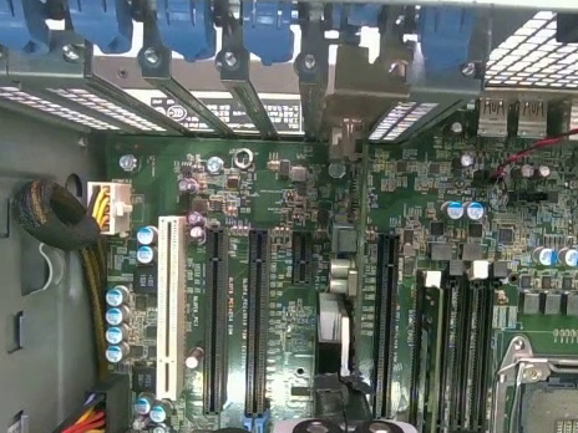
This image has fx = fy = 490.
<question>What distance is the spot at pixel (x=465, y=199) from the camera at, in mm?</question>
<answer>It's about 232 mm away.</answer>
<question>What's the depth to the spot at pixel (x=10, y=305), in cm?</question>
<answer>18.1 cm or so.</answer>
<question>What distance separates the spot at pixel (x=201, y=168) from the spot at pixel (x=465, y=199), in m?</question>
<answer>Best guess: 0.128 m.</answer>
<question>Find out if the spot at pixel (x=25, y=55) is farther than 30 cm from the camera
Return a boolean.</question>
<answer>False</answer>
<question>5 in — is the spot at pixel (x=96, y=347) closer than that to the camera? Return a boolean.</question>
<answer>False</answer>
